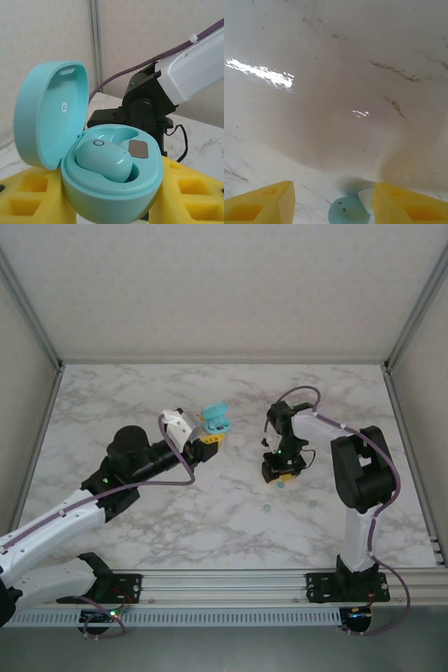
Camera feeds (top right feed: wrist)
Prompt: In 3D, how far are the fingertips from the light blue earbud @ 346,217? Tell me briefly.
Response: The distance from the fingertips to the light blue earbud @ 346,217 is 0.6 in.

